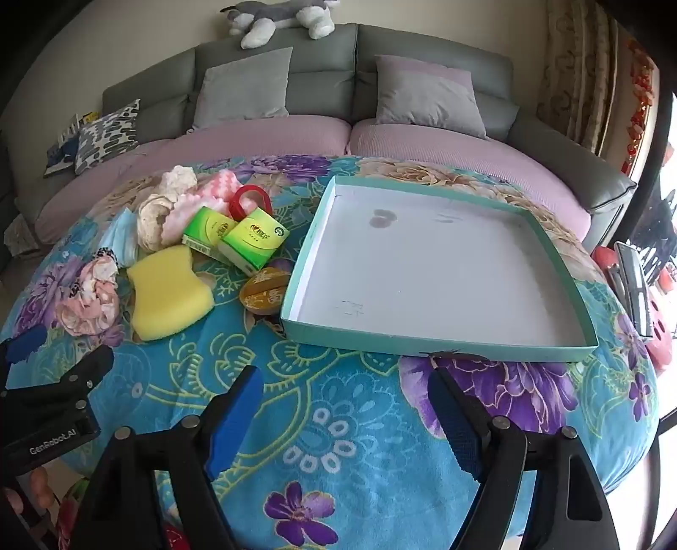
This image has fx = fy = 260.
Estimate depth: the round gold tin at x=265, y=291. Answer: 212 millimetres
Range to the pink fluffy cloth at x=198, y=203? Answer: 247 millimetres
From this vantage point, how far off is the yellow sponge at x=167, y=291? Answer: 185 millimetres
Compute the depth of the surface at x=467, y=250 in camera coordinates. Answer: 268 millimetres
Give me the range from the camera to the shallow teal box lid at x=528, y=224. Answer: 297 millimetres
